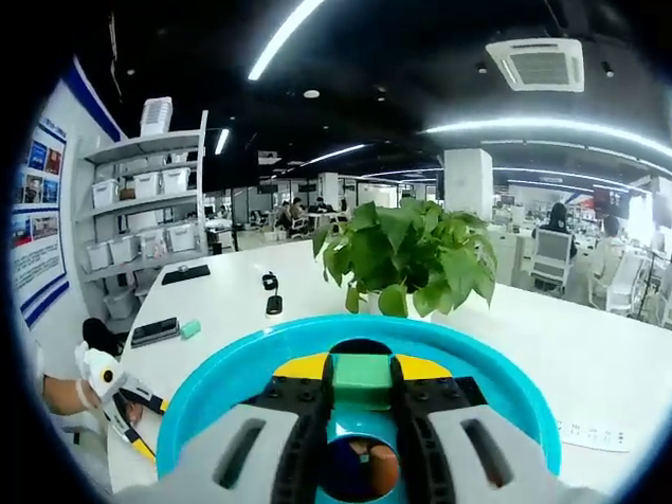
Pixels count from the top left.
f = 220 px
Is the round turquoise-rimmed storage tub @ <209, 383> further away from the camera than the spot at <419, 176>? No
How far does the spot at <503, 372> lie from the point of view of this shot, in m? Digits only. 0.090
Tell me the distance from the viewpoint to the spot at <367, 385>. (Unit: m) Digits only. 0.086
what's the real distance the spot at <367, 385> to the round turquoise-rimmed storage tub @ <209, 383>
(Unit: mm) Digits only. 90
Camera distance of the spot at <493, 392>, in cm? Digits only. 8.6
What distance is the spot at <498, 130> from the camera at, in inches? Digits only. 120.7
